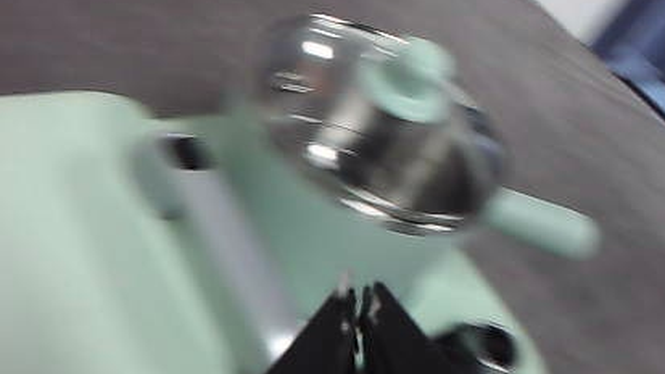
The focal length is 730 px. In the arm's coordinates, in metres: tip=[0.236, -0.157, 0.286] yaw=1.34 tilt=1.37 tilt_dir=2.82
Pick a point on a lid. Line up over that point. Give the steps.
Lid: at (364, 108)
Spot straight below the gripper: below the image
Gap right in the image ≈ 0.043 m
Gap up in the image ≈ 0.243 m
Image right, in the arm's axes = (cos(yaw), sin(yaw)) = (cos(1.34), sin(1.34)) = (0.229, 0.973)
Image up, in the arm's axes = (-sin(yaw), cos(yaw)) = (-0.973, 0.229)
Move = gap right · image right + gap up · image up = 0.043 · (0.229, 0.973) + 0.243 · (-0.973, 0.229) = (-0.227, 0.097) m
Target = tip + move = (0.236, -0.157) + (-0.227, 0.097) = (0.009, -0.060) m
Distance to move = √((-0.227)² + 0.097²) = 0.247 m
Already lined up (within 0.02 m)? 0.247 ≥ 0.02, so no
